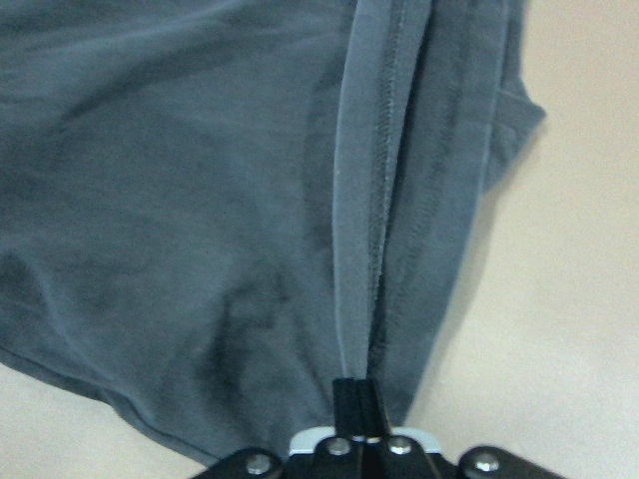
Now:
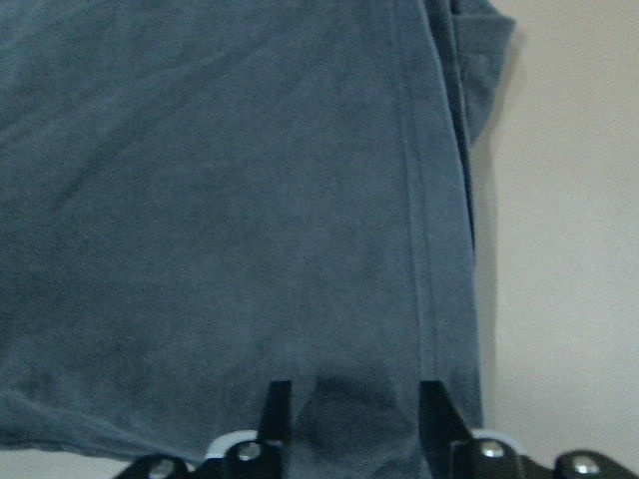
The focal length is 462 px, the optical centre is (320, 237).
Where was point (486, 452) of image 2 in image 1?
on the gripper
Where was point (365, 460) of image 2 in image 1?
out of view
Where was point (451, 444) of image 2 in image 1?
on the gripper
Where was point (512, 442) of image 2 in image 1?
on the gripper
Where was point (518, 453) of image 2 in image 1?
on the gripper
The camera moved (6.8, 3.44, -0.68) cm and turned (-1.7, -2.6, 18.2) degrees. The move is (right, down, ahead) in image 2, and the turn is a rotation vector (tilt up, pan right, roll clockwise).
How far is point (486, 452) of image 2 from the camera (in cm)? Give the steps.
Match in image 1: it moves with the camera, so can't triangulate
Depth by eye ~ 11.0 cm
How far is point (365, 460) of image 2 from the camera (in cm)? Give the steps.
Match in image 1: out of view, so can't triangulate
Depth by eye ~ 17.2 cm
